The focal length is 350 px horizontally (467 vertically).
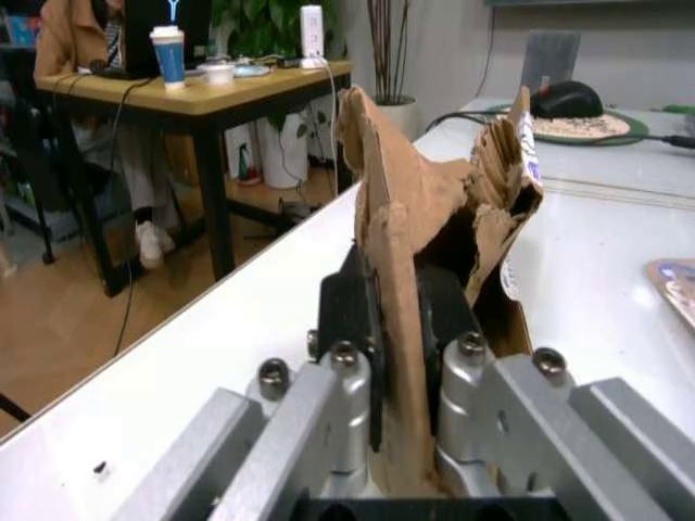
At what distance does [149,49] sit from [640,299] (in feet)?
4.737

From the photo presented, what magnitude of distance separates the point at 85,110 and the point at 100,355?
2.245 feet

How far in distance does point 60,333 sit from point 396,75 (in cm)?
203.6

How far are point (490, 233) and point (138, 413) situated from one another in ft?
0.517

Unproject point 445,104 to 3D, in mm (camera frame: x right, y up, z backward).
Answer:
(647, 753, -2260)

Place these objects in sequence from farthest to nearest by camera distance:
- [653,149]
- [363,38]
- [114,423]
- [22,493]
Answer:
[363,38], [653,149], [114,423], [22,493]

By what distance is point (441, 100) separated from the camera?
7.455ft

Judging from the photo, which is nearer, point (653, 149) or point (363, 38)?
point (653, 149)

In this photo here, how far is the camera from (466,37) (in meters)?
2.087

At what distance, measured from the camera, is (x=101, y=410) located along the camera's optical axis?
0.151 meters

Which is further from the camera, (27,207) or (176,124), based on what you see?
(27,207)

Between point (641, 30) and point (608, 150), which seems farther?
point (641, 30)

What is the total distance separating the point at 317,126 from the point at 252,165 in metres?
0.545

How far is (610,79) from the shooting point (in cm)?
178.8

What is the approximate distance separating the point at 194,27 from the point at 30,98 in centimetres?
71.0

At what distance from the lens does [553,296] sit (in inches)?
8.07

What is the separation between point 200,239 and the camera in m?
2.020

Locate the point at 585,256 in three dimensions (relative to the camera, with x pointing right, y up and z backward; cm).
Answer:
(16.3, 0.2, -23.6)

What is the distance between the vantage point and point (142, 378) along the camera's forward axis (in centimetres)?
16.4

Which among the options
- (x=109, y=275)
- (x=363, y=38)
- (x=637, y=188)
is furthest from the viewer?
(x=363, y=38)

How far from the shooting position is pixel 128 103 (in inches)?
40.86

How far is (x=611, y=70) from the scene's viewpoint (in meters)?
1.773

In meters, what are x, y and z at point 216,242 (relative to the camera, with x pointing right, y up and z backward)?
(-0.378, 0.040, -1.029)
